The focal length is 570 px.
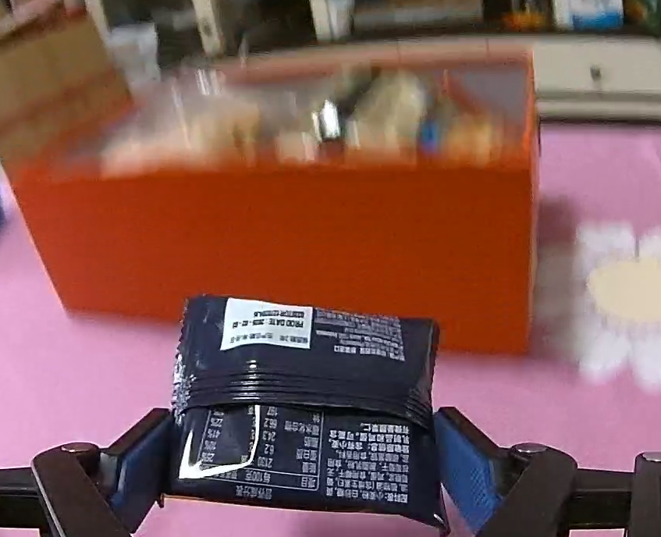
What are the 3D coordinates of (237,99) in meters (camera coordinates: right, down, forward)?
(-0.054, -0.100, 0.332)

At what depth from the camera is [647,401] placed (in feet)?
0.74

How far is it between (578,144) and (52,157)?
1.318ft

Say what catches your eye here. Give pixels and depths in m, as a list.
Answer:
- dark navy snack packet (304, 387): 0.128 m

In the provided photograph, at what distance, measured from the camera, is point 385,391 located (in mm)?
130

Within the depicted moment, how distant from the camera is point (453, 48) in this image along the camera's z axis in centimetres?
143.1

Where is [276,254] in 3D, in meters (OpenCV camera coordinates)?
(-0.024, -0.006, 0.266)

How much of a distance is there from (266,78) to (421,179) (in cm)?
20.9

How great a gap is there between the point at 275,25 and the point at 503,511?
1791 millimetres

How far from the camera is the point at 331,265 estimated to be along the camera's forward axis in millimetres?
260

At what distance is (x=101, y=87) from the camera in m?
1.58

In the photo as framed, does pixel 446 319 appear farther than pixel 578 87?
No

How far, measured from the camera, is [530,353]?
26.4 centimetres

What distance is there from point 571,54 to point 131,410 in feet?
4.69

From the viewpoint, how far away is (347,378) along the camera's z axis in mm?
131

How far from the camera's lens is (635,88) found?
133.0 centimetres

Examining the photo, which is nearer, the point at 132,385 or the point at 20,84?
the point at 132,385

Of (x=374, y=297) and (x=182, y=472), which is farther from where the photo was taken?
(x=374, y=297)
